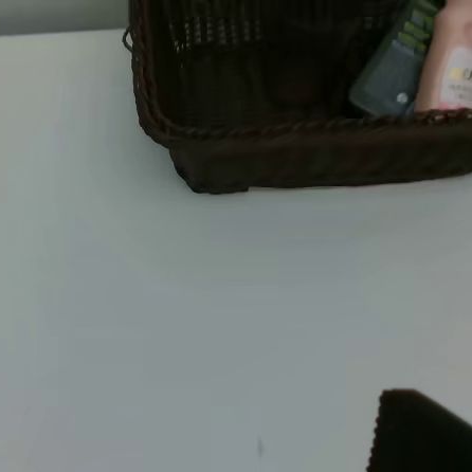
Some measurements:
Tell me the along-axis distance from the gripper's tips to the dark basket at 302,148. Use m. 0.326 m
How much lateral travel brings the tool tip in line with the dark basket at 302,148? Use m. right: 0.102 m
